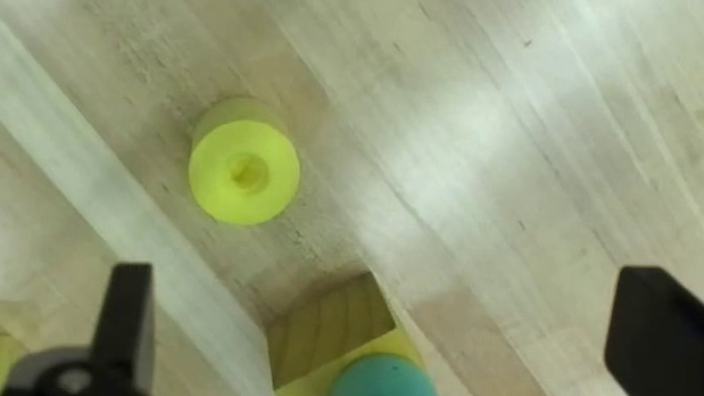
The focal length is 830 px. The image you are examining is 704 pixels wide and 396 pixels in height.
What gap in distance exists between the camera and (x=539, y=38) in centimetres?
32.2

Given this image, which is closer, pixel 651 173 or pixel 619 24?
pixel 619 24

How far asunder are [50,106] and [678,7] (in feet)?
0.77

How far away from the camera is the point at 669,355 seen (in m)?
0.15

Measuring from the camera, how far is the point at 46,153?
0.31 metres

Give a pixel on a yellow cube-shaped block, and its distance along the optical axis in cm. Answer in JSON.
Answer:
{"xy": [328, 348], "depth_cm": 30.4}

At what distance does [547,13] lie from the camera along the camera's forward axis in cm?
31.9

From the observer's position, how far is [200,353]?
1.123ft

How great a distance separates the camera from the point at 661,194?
0.35m

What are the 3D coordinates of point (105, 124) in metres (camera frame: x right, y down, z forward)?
(-0.093, -0.028, 0.306)

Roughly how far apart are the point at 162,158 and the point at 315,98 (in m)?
0.06

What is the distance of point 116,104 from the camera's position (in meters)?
0.30

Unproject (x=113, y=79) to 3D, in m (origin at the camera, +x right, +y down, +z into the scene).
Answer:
(-0.089, -0.044, 0.301)

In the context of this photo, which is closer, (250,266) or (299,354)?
(299,354)

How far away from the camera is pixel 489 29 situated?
0.32m

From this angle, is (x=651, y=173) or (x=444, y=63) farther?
(x=651, y=173)

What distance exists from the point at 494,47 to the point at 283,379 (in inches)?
5.69

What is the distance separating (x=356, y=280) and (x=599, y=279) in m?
0.10
